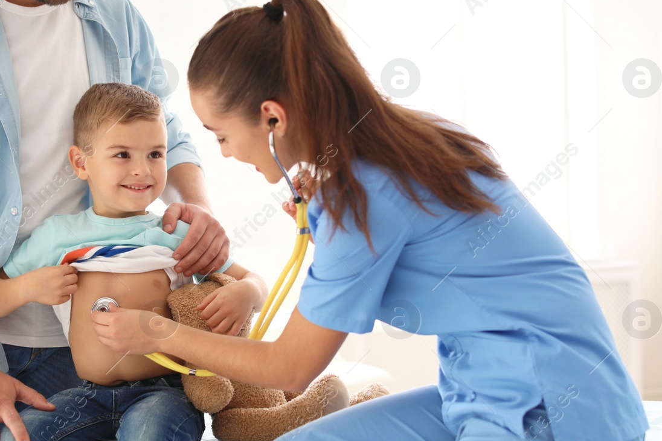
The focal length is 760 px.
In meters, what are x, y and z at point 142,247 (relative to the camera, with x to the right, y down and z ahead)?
(-0.38, 0.05, 1.50)

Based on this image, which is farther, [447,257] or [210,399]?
[210,399]

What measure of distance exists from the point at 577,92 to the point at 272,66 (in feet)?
10.7

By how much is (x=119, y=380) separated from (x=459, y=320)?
27.6 inches

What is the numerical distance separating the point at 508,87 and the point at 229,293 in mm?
3000

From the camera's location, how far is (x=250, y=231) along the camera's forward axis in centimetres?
338

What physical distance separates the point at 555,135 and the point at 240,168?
1.85m

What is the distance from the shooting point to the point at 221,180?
3333mm

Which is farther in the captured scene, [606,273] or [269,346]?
[606,273]

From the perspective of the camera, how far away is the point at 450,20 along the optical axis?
4.00 metres

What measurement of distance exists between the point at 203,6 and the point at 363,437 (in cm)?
245

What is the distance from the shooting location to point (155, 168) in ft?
5.08

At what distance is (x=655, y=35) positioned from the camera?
13.4 ft

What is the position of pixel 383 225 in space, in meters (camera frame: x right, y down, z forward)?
(0.08, 0.01, 1.16)

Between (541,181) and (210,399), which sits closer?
(210,399)

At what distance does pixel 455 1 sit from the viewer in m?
3.99

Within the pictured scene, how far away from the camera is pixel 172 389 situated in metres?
1.47

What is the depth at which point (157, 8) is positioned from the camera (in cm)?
320

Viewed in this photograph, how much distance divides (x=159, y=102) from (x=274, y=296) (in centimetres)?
49

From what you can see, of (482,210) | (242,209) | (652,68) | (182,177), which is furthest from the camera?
(652,68)

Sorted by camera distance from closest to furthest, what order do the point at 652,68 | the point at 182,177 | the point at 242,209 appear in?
the point at 182,177 → the point at 242,209 → the point at 652,68

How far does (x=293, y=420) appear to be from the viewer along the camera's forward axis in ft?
4.88

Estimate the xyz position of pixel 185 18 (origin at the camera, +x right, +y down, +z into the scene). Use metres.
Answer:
(-0.63, -0.88, 3.24)
